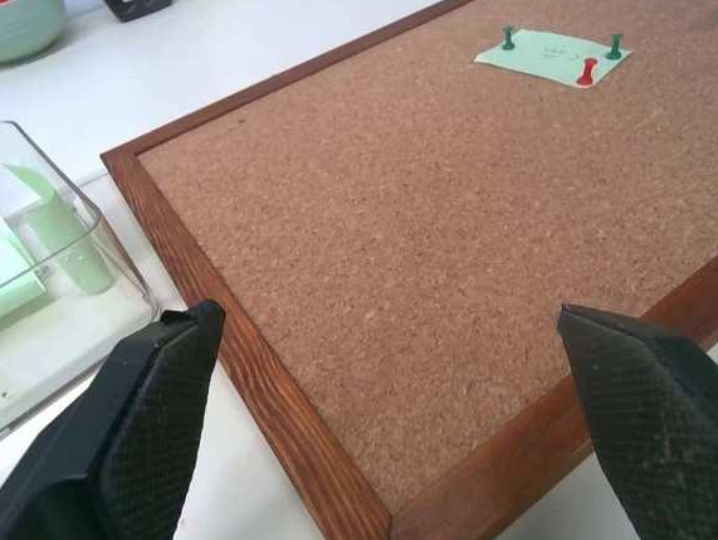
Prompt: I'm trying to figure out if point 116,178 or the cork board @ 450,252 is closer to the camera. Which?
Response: the cork board @ 450,252

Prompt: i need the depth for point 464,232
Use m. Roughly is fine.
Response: 0.20 m

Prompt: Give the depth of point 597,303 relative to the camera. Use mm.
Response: 169 mm

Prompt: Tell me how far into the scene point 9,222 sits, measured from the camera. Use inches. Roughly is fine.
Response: 9 in

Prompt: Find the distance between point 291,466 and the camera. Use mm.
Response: 145 mm

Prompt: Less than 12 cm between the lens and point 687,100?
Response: no

